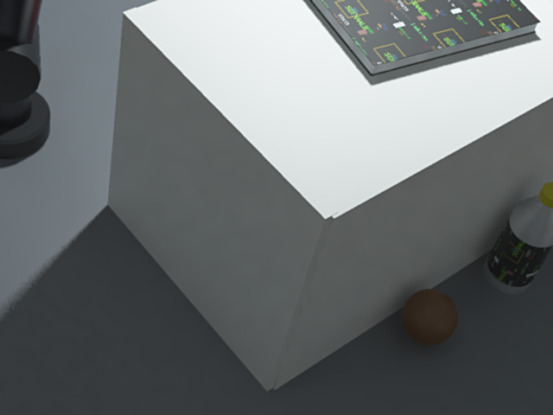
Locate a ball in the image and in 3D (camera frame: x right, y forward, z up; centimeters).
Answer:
[429,316], at (17.6, 116.8, -12.5)

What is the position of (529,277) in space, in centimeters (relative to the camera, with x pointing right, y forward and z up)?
(31.5, 126.9, -8.8)

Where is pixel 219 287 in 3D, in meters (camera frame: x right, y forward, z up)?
(-0.063, 1.123, -0.088)

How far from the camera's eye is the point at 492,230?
127.2 cm

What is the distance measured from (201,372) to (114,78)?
47.8 cm

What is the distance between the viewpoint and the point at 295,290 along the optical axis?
99.7 cm

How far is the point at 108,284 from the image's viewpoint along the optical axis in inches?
46.87

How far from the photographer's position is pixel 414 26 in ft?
3.558

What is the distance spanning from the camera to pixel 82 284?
118.4cm

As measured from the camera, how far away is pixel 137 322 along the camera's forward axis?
116.3 cm

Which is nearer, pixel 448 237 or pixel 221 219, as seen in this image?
pixel 221 219

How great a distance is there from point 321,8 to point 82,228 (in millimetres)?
398

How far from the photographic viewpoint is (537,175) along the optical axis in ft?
4.067

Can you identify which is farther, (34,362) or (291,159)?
(34,362)

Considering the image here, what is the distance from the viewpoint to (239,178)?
99.3 centimetres

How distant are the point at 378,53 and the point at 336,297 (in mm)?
257

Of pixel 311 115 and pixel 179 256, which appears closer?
pixel 311 115

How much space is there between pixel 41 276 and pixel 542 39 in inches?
24.80
